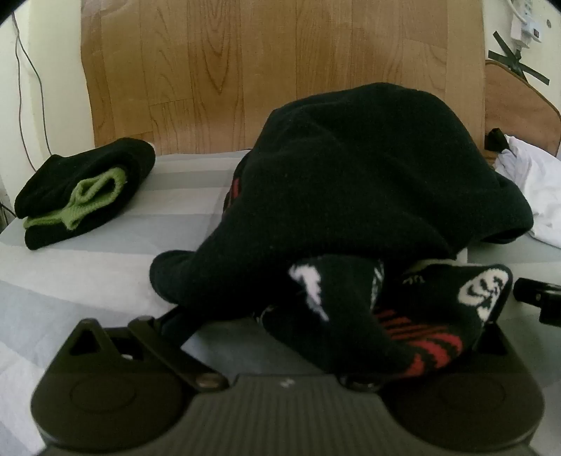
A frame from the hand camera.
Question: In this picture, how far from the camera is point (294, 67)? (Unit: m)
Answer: 0.356 meters

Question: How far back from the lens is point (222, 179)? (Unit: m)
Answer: 0.316 meters

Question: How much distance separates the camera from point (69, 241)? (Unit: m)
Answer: 0.215 meters

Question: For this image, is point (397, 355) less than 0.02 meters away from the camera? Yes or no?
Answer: no

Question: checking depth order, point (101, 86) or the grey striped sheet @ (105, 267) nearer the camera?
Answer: the grey striped sheet @ (105, 267)

